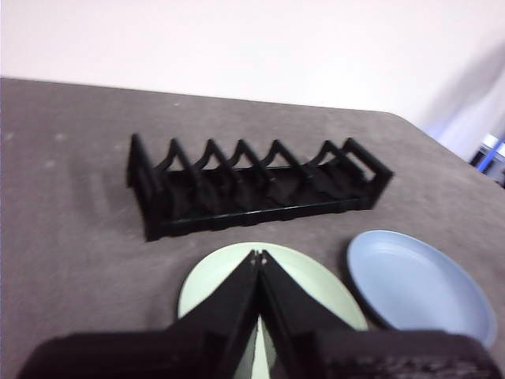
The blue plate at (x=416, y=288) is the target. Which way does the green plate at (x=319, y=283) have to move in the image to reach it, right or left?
right
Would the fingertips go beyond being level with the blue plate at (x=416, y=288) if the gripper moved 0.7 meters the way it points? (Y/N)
Y
